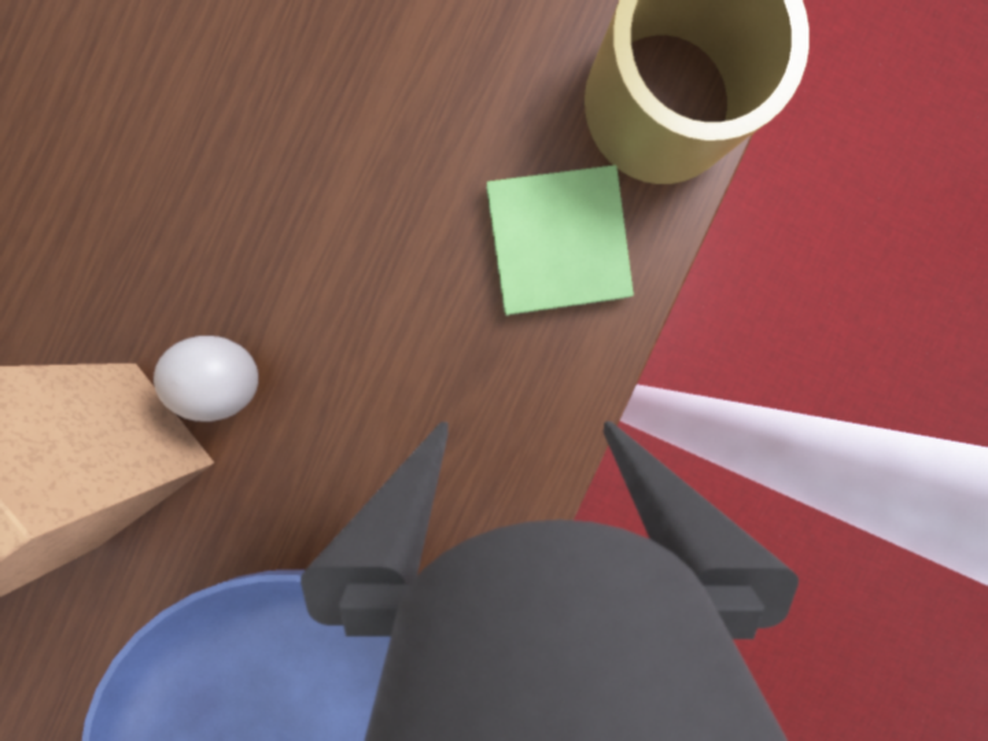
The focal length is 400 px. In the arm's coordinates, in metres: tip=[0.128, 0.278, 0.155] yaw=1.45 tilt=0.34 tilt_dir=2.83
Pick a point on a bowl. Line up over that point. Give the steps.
Bowl: at (239, 671)
Going straight down, the gripper lands at: (509, 404)
Gap right in the image: about -0.154 m
Gap up in the image: about -0.149 m
Image right, in the arm's axes = (cos(yaw), sin(yaw)) = (cos(1.45), sin(1.45)) = (0.121, 0.993)
Image up, in the arm's axes = (-sin(yaw), cos(yaw)) = (-0.993, 0.121)
Move = gap right * image right + gap up * image up = -0.154 * (0.121, 0.993) + (-0.149) * (-0.993, 0.121) = (0.129, -0.171) m
New position = tip + move = (0.128, 0.278) + (0.129, -0.171) = (0.257, 0.107) m
Length of the move = sqrt(0.129^2 + (-0.171)^2) = 0.214 m
Lined up before the move (within 0.02 m)? 0.214 >= 0.02, so no
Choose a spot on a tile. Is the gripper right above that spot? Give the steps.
Tile: at (560, 239)
Going straight down, the gripper lands at: (509, 404)
Gap right in the image: about 0.028 m
Gap up in the image: about 0.092 m
Image right, in the arm's axes = (cos(yaw), sin(yaw)) = (cos(1.45), sin(1.45)) = (0.121, 0.993)
Image up, in the arm's axes = (-sin(yaw), cos(yaw)) = (-0.993, 0.121)
Move = gap right * image right + gap up * image up = 0.028 * (0.121, 0.993) + 0.092 * (-0.993, 0.121) = (-0.088, 0.039) m
New position = tip + move = (0.128, 0.278) + (-0.088, 0.039) = (0.040, 0.317) m
Length of the move = sqrt((-0.088)^2 + 0.039^2) = 0.096 m
Lined up (within 0.02 m)? 0.096 >= 0.02, so no
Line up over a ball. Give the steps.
Ball: at (206, 378)
Going straight down, the gripper lands at: (509, 404)
Gap right in the image: about -0.143 m
Gap up in the image: about 0.019 m
Image right, in the arm's axes = (cos(yaw), sin(yaw)) = (cos(1.45), sin(1.45)) = (0.121, 0.993)
Image up, in the arm's axes = (-sin(yaw), cos(yaw)) = (-0.993, 0.121)
Move = gap right * image right + gap up * image up = -0.143 * (0.121, 0.993) + 0.019 * (-0.993, 0.121) = (-0.036, -0.140) m
New position = tip + move = (0.128, 0.278) + (-0.036, -0.140) = (0.092, 0.138) m
Length of the move = sqrt((-0.036)^2 + (-0.140)^2) = 0.145 m
Lined up before the move (within 0.02 m)? 0.145 >= 0.02, so no
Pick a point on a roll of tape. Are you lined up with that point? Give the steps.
Roll of tape: at (743, 58)
Going straight down, the gripper lands at: (509, 404)
Gap right in the image: about 0.124 m
Gap up in the image: about 0.186 m
Image right, in the arm's axes = (cos(yaw), sin(yaw)) = (cos(1.45), sin(1.45)) = (0.121, 0.993)
Image up, in the arm's axes = (-sin(yaw), cos(yaw)) = (-0.993, 0.121)
Move = gap right * image right + gap up * image up = 0.124 * (0.121, 0.993) + 0.186 * (-0.993, 0.121) = (-0.170, 0.146) m
New position = tip + move = (0.128, 0.278) + (-0.170, 0.146) = (-0.042, 0.424) m
Length of the move = sqrt((-0.170)^2 + 0.146^2) = 0.224 m
Lined up (within 0.02 m)? 0.224 >= 0.02, so no
